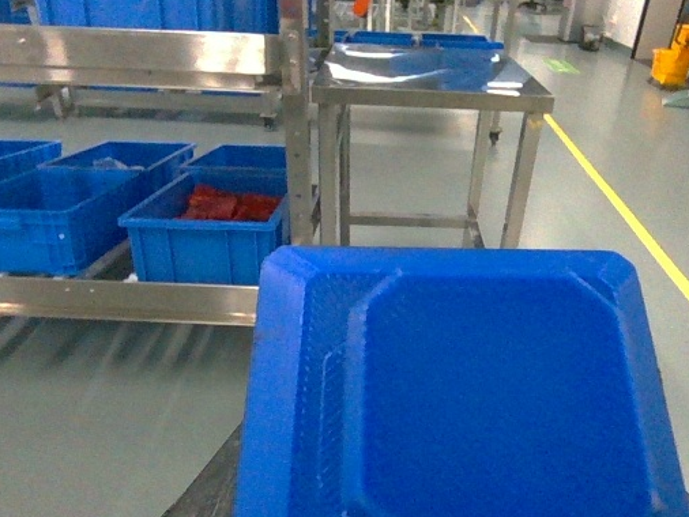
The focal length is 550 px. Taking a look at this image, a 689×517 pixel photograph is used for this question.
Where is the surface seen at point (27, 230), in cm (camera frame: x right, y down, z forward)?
(-73.2, -6.4, 132.3)

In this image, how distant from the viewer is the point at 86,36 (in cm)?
101.5

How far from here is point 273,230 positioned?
1244 millimetres

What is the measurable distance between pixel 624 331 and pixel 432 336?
0.023 meters

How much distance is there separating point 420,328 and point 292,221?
4.165ft

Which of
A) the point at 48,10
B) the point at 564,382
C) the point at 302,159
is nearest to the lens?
the point at 564,382

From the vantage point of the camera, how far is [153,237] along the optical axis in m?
1.275

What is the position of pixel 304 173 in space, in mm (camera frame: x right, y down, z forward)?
(-89, -192, 1262)

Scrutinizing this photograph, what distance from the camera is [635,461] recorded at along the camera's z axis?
0.058 meters

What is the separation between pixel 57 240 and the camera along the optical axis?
133.1 cm

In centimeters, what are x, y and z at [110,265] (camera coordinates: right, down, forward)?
(-61.1, 2.1, 148.5)

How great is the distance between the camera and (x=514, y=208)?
1.344 m

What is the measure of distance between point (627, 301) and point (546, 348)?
0.012 metres

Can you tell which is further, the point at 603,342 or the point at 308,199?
the point at 308,199

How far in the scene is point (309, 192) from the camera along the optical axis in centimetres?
129.7

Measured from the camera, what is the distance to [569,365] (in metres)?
0.062

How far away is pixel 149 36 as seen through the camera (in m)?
1.007

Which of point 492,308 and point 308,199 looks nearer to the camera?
point 492,308

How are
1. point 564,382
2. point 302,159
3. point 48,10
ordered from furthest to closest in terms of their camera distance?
point 302,159 → point 48,10 → point 564,382

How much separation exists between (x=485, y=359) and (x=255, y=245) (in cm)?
122.5

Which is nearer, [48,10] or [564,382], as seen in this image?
[564,382]

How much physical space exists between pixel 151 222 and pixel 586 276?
4.181 ft

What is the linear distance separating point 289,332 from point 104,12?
1.126 m
